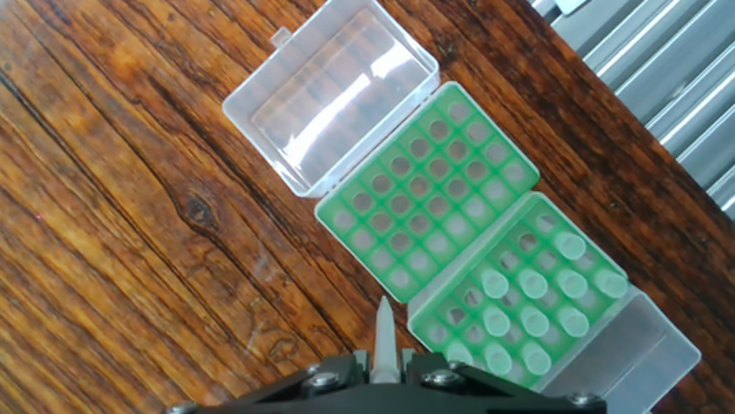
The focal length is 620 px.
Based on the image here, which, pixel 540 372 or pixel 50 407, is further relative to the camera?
pixel 50 407

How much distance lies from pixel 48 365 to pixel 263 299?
0.631 ft

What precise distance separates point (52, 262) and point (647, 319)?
1.564 ft

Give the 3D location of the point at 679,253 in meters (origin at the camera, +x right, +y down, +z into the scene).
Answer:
(0.269, 0.040, 0.527)

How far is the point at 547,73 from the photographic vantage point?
51.0cm

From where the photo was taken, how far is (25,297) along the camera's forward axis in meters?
0.55

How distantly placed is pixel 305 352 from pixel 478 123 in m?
0.27

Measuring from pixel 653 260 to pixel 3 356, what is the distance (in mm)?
564

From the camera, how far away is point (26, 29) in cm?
51.6

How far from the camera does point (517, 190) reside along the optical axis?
388 millimetres

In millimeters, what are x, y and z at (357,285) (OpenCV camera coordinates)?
(-8, 67, 538)

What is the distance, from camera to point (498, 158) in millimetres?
386

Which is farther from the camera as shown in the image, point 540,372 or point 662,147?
point 662,147

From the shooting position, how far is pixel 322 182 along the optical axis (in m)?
0.40

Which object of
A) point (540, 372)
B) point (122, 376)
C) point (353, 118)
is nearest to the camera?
point (540, 372)

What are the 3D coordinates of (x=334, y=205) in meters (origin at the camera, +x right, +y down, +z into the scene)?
(-0.021, -0.001, 0.393)

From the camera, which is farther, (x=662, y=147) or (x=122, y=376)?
(x=122, y=376)

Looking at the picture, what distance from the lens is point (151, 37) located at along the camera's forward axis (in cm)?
51.5

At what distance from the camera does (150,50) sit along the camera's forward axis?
51.6cm

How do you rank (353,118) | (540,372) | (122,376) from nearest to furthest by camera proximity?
(540,372), (353,118), (122,376)

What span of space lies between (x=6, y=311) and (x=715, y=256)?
609mm

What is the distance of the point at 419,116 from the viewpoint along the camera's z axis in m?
0.38

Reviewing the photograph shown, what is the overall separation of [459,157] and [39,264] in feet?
1.24
